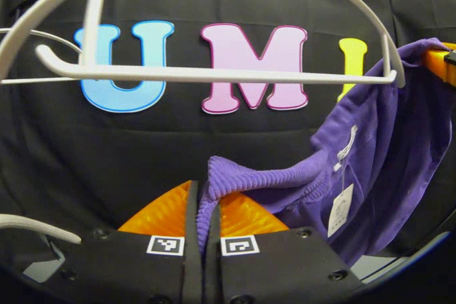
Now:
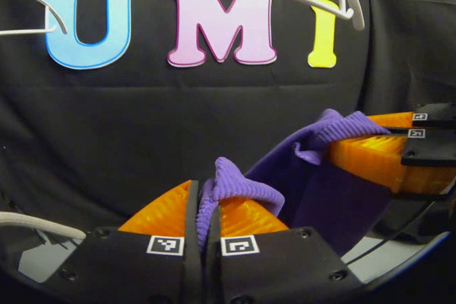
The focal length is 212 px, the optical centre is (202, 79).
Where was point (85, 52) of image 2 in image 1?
[121, 97]
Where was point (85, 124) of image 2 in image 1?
[118, 163]
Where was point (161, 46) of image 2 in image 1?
[196, 93]
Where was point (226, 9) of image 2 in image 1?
[259, 56]
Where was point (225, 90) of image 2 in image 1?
[257, 136]
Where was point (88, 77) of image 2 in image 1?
[124, 120]
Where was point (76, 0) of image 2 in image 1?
[111, 44]
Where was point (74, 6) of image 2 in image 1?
[109, 49]
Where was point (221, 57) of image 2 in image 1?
[253, 104]
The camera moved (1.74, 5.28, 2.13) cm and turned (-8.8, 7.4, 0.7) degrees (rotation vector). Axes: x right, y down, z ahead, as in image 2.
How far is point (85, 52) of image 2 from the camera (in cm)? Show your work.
Same point in image 1: (121, 97)
Lens distortion: too large to triangulate
Depth by eye ≈ 49.0 cm
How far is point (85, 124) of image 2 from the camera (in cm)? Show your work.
Same point in image 1: (118, 163)
Lens distortion: too large to triangulate
Depth by eye ≈ 51.0 cm
